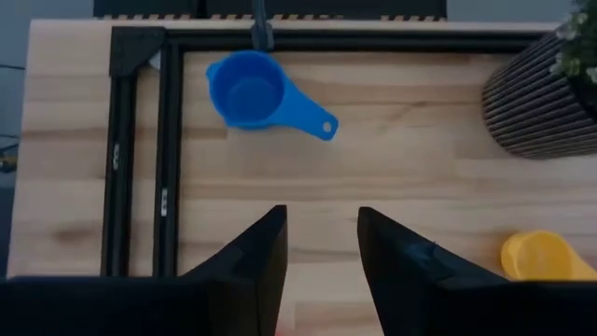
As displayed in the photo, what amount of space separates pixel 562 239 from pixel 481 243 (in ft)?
0.249

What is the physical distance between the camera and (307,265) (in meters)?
0.343

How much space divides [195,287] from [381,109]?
355 millimetres

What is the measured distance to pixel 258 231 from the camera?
0.082 meters

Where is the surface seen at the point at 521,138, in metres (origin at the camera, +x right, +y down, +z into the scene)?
(0.241, -0.035, 0.325)

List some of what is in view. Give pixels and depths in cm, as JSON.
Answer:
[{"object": "black frame rail", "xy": [168, 160], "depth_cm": 33.9}]

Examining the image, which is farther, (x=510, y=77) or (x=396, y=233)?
(x=510, y=77)

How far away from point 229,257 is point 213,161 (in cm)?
30.0

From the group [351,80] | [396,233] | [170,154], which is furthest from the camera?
[351,80]

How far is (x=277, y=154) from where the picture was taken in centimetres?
35.4

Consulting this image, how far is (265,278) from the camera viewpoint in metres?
0.065

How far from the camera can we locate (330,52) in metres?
0.367

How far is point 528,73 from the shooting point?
29.4 centimetres

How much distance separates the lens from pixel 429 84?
1.196 ft

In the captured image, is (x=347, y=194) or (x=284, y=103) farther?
(x=347, y=194)

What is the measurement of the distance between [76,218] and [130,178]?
0.078 metres

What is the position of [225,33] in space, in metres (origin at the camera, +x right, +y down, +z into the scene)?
(-0.088, -0.161, 0.352)

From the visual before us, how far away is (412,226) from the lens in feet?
1.143
